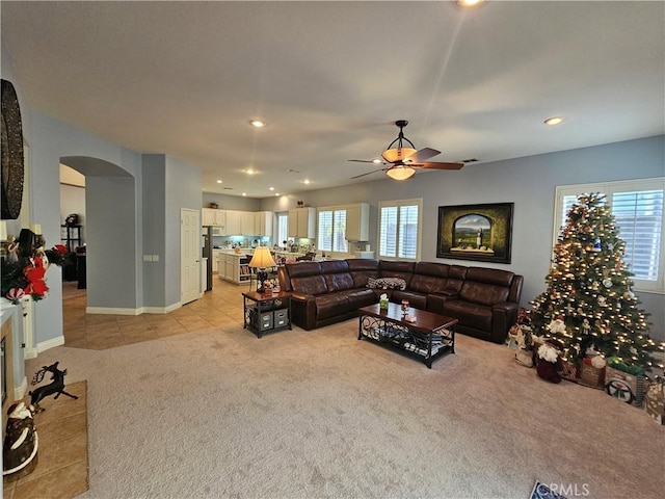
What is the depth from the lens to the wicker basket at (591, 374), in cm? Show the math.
Edges: (580, 372), (605, 379)
Physical size across the line of sight ≈ 27.2 cm
Size in the image = √((605 − 580)² + (379 − 372)²) = 26 px
Focal length ≈ 280 px
Distance from the camera = focal length × physical size / size in the image = 280 × 27.2 / 26 = 292.9 cm
